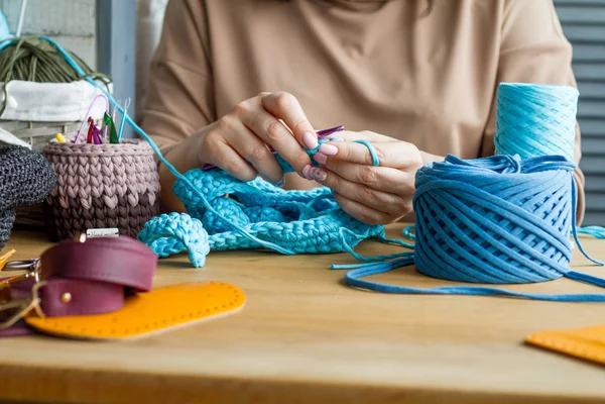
> how far behind the yellow leather bag base at pixel (148, 312), depth-wise, is the knitted basket at pixel (101, 188)?
1. 246mm
2. 79mm
3. 139mm
4. 45mm
1.
> how far behind the surface at (64, 277), depth-wise, is the blue yarn ball at pixel (494, 218)?
1. 136mm
2. 74mm
1.
> Which is nearer to us in this shot, the surface at (80, 316) or the crochet hook at pixel (318, 132)?
1. the surface at (80, 316)
2. the crochet hook at pixel (318, 132)
1.
